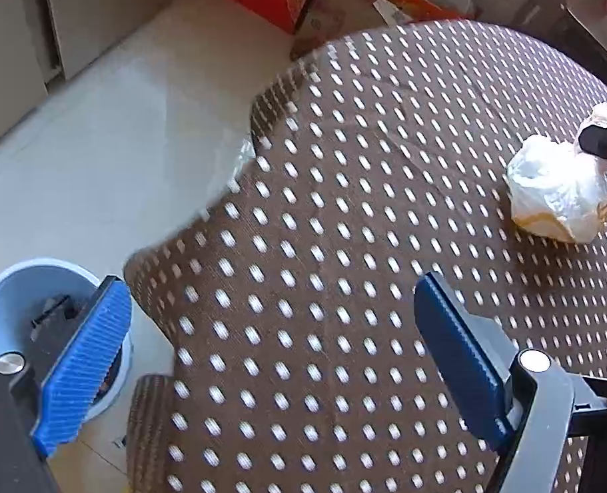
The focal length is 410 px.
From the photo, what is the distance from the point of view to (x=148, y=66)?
92.6cm

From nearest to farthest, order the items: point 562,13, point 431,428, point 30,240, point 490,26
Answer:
point 431,428 < point 490,26 < point 562,13 < point 30,240

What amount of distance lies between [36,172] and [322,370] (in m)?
0.88

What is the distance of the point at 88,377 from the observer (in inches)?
3.24

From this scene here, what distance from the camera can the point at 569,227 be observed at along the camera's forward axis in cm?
18.9

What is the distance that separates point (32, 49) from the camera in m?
0.63

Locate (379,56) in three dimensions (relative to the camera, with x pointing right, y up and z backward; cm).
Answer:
(4.4, 10.5, -21.2)

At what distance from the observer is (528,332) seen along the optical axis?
18.1 cm

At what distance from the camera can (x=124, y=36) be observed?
897 mm

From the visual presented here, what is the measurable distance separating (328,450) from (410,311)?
0.210ft

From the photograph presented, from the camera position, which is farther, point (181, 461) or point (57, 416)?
point (181, 461)

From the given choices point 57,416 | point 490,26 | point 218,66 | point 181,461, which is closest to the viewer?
point 57,416

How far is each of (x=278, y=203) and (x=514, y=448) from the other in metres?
0.12

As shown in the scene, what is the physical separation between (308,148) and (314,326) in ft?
0.25

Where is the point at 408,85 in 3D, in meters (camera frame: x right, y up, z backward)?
(0.060, 0.087, -0.210)

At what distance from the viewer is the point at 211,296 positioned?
0.14 m

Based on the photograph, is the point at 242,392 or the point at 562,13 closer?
the point at 242,392

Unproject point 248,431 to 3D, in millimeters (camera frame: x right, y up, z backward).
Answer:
(-17, -64, -130)

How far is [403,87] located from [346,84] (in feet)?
0.12

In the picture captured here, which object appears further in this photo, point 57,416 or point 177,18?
point 177,18

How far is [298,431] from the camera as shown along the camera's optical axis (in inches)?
5.27

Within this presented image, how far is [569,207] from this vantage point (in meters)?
0.19

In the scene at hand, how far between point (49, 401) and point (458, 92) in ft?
0.80
